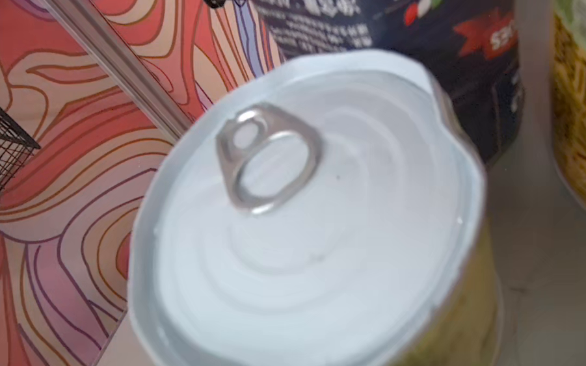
Prompt: How far is the yellow-labelled tin near 311,245 from where the picture was taken in cm? Format: JSON
Response: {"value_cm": 8.2}

Prompt: What depth would a depth sensor at the camera report for the point at 182,171 in cm? Format: JSON
Response: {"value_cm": 11.0}

Prompt: the point at 166,365 further than 3 centimetres from cam
Format: JSON
Response: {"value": true}

Prompt: farther from camera: the point at 119,161 than the point at 226,68? Format: JSON
Response: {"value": true}

Prompt: Give me the range from the camera to the point at 212,297. [cm] Format: JSON
Response: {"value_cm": 8.7}

